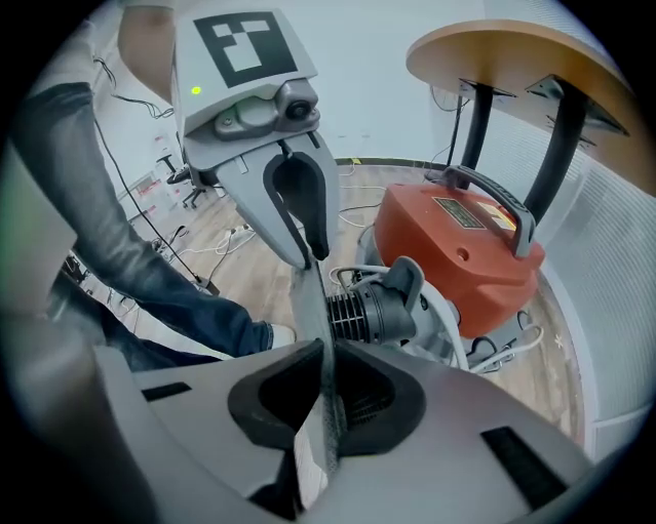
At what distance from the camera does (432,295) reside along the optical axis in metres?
0.106

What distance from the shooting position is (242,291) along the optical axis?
62.3cm

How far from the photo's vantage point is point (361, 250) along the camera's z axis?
0.839ft

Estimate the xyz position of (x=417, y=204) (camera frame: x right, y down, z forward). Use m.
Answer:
(0.091, -0.059, 0.140)

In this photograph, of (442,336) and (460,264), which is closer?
(460,264)

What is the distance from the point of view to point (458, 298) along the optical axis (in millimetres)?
104

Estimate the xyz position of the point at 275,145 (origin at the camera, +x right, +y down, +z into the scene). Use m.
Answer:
(-0.039, -0.088, 0.097)

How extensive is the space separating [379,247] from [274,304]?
51.1cm

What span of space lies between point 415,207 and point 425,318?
10.5 cm

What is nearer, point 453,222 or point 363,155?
point 453,222

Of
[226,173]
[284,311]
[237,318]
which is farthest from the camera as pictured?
[284,311]

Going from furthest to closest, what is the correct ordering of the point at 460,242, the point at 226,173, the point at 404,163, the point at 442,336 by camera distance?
1. the point at 404,163
2. the point at 442,336
3. the point at 460,242
4. the point at 226,173

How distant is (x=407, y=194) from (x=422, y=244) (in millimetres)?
74

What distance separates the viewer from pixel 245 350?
37.8cm

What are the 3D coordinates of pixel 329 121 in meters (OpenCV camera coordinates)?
(0.004, -1.471, 1.290)

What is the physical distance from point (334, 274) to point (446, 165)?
76.27 inches

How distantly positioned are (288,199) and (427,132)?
1976 millimetres

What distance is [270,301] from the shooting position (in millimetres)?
580

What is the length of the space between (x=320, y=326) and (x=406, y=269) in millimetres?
79

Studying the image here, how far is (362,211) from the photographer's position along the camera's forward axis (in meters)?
0.935

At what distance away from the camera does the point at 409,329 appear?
0.118m

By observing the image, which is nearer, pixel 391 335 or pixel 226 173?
pixel 226 173

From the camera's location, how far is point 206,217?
120.0 centimetres
